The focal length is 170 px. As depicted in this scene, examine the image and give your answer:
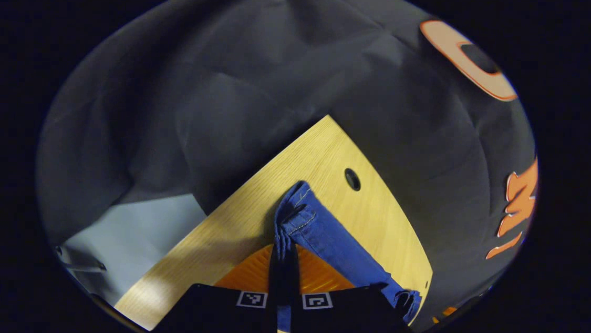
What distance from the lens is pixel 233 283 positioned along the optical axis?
0.069 m

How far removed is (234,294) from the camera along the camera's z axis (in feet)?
0.184

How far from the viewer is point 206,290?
54 mm

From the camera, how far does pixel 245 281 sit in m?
0.073

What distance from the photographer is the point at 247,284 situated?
0.070 m
